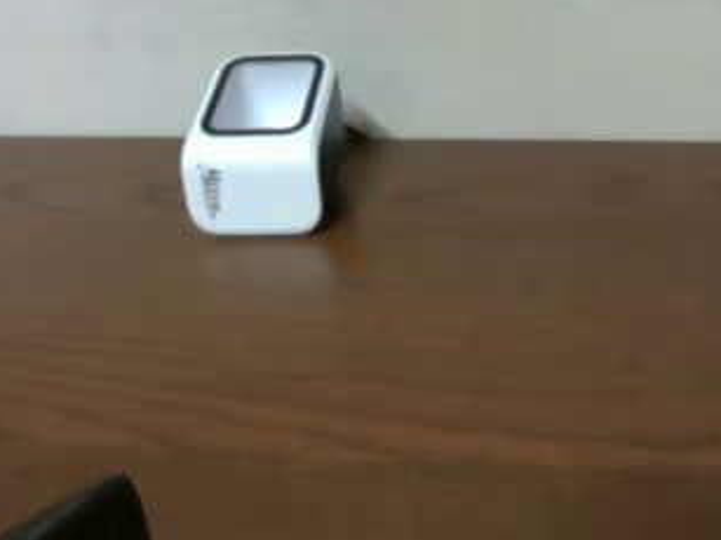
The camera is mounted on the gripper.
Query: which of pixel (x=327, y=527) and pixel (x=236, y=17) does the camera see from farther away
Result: Pixel (x=236, y=17) is further away.
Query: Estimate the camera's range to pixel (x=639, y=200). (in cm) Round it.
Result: It's 49 cm away.
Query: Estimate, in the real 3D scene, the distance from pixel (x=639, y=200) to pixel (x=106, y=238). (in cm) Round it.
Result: Straight line: 36 cm.
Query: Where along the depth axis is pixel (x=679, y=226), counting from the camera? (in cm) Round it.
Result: I'd estimate 46 cm.
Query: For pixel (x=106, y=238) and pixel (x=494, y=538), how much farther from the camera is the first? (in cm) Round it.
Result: Just about 25 cm.
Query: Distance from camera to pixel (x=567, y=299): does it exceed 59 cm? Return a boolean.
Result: False
